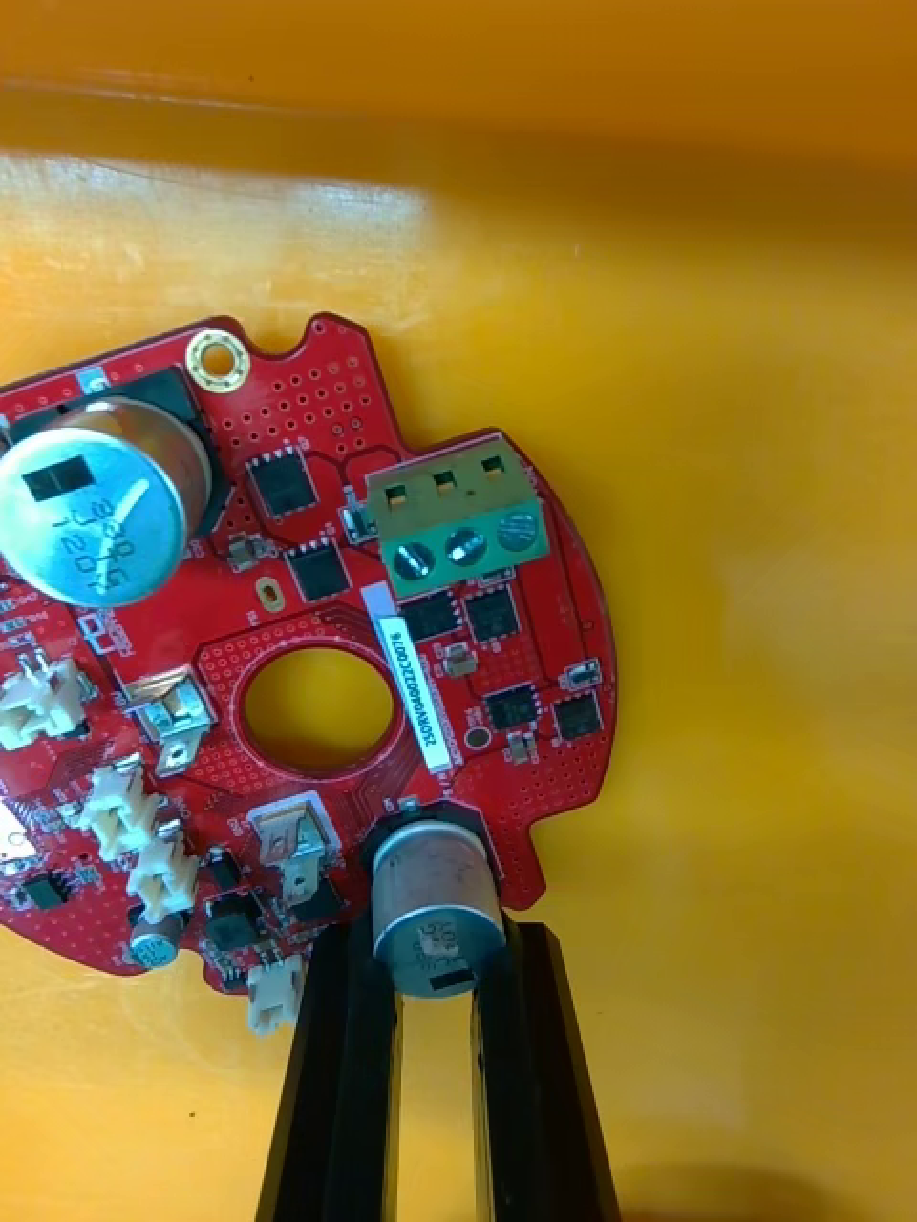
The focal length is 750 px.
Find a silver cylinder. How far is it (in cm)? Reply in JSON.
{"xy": [434, 888], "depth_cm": 9.0}
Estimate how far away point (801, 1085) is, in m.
0.130
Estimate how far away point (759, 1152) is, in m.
0.138
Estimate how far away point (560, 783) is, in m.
0.097
